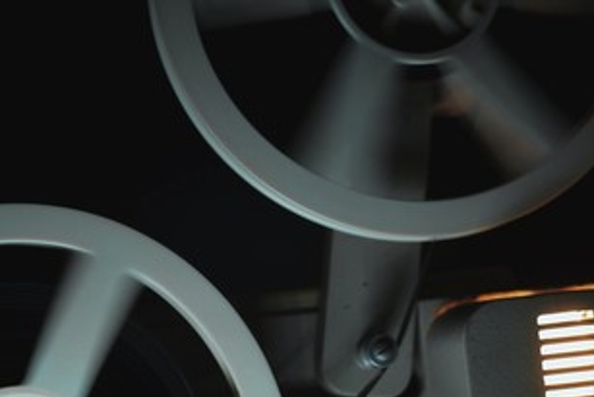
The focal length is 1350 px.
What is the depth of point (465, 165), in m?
0.530
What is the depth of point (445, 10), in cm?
46.7
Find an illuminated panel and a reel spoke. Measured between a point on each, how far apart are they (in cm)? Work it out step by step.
Illuminated panel: at (573, 384), depth ~ 45.4 cm
Reel spoke: at (368, 124), depth ~ 46.8 cm
Offset in the image plane ~ 11.2 cm
Depth offset = 46.8 - 45.4 = 1.4 cm
Straight-line distance = sqrt(offset in the image plane**2 + depth offset**2) = sqrt(11.2**2 + 1.4**2) = 11.3 cm
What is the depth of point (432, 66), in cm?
46.3
